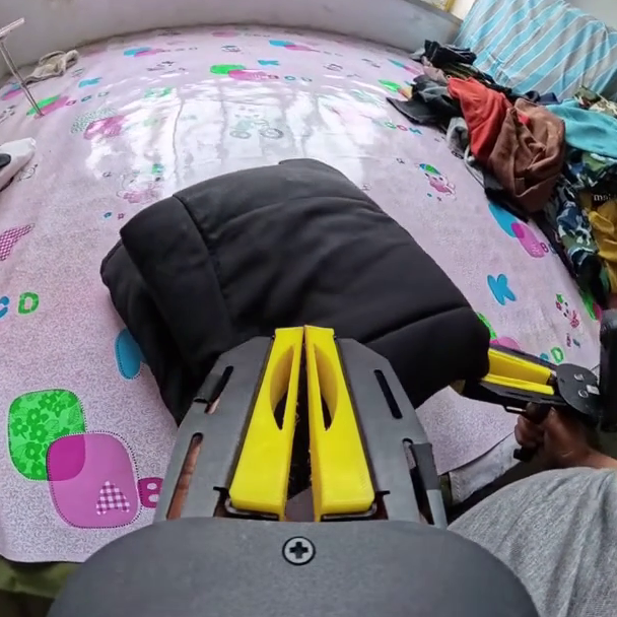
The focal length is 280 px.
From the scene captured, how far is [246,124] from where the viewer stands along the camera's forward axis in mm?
621

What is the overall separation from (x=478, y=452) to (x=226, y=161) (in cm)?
70.1

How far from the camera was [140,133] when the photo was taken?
54.9 cm

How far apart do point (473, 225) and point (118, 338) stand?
770 mm

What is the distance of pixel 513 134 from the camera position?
70.0cm

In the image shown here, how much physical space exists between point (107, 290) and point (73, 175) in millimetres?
351

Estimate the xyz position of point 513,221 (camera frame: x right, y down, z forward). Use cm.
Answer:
(61.4, -27.0, 71.4)

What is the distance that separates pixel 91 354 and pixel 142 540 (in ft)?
1.257

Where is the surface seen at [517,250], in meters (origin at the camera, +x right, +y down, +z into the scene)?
(0.559, -0.167, 0.648)

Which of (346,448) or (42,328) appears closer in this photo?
(346,448)

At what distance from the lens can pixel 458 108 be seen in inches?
31.48

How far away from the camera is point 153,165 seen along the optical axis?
19.69 inches

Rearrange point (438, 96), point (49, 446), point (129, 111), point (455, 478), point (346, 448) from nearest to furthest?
point (346, 448), point (49, 446), point (455, 478), point (129, 111), point (438, 96)

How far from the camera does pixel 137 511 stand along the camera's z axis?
0.810 ft

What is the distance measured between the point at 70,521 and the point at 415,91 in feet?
4.897

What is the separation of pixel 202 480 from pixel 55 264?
1.696ft

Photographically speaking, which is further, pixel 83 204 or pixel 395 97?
pixel 395 97

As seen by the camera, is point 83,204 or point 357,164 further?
point 357,164

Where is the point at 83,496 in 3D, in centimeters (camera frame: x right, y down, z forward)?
(-28.0, 23.0, 23.5)

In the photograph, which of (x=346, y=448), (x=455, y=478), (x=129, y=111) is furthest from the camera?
(x=129, y=111)

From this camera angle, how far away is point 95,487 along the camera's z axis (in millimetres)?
246

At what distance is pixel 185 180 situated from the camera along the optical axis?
491 mm

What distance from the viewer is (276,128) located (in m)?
0.634
